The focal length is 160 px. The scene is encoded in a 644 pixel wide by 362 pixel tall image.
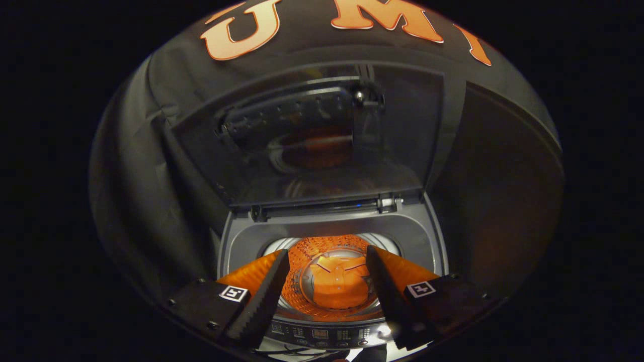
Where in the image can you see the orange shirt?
[338, 284]

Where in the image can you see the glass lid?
(312,141)

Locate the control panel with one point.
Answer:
(322, 335)

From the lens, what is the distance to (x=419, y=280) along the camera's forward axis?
0.079 metres

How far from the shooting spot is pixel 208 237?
0.485 metres

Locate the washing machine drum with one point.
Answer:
(302, 296)

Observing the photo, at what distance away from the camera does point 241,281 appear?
83mm
